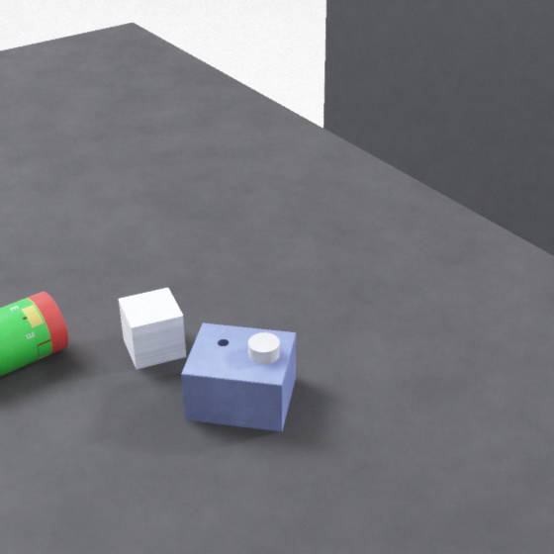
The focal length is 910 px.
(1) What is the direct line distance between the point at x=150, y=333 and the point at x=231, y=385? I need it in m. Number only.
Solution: 0.102
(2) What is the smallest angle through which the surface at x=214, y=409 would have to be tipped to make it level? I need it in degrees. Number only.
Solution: 90
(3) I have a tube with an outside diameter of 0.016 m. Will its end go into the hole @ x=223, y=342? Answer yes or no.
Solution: no
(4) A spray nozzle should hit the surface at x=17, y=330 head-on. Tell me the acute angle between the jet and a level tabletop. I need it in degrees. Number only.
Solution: 44
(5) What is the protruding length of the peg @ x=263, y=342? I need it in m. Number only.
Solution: 0.012
